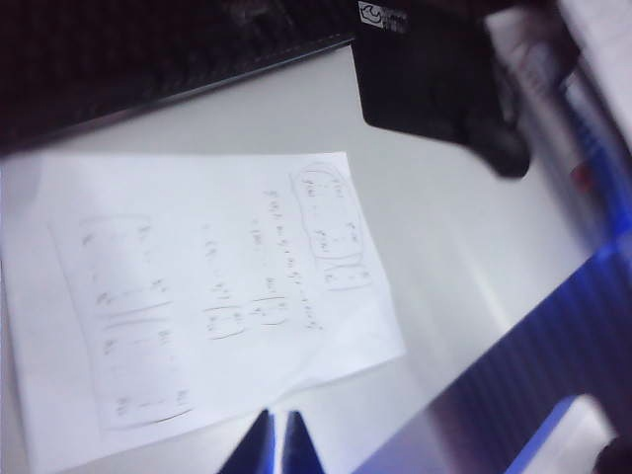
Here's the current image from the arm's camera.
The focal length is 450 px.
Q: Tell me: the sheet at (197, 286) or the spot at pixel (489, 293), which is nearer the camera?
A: the sheet at (197, 286)
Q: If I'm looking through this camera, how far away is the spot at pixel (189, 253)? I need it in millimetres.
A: around 349 millimetres
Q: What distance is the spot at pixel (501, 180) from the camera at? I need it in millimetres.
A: around 575 millimetres
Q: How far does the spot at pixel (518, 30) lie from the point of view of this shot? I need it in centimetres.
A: around 64.0 centimetres
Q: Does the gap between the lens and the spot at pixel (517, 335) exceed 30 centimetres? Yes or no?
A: yes
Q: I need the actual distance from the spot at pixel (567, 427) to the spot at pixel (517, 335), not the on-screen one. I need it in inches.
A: around 4.1 inches
